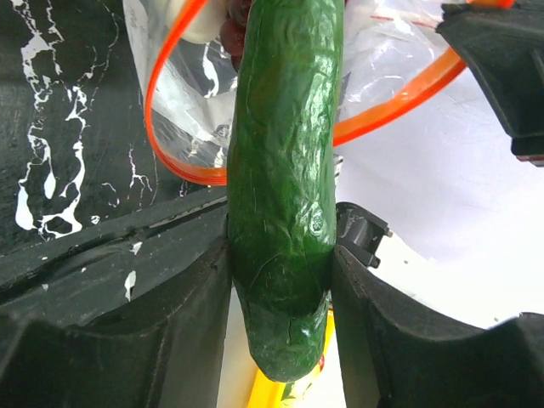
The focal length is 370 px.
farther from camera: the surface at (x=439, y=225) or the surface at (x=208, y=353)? surface at (x=439, y=225)
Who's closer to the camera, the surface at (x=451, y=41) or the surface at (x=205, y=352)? surface at (x=205, y=352)
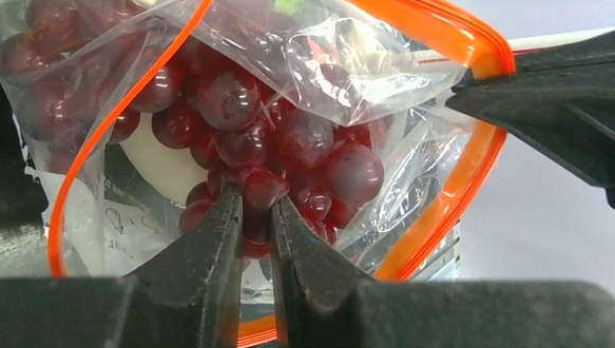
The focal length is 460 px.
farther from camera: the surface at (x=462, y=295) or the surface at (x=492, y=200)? surface at (x=492, y=200)
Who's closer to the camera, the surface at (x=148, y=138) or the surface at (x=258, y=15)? surface at (x=258, y=15)
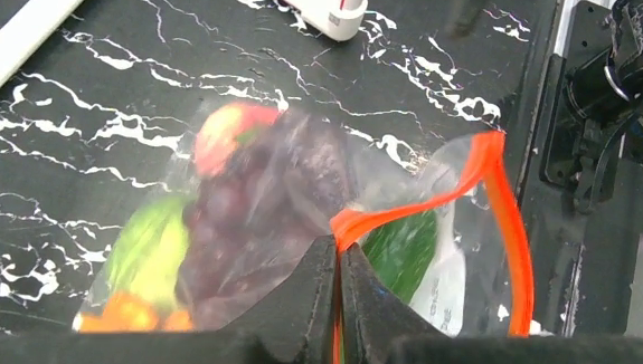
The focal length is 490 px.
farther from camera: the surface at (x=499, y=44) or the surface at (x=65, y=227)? surface at (x=499, y=44)
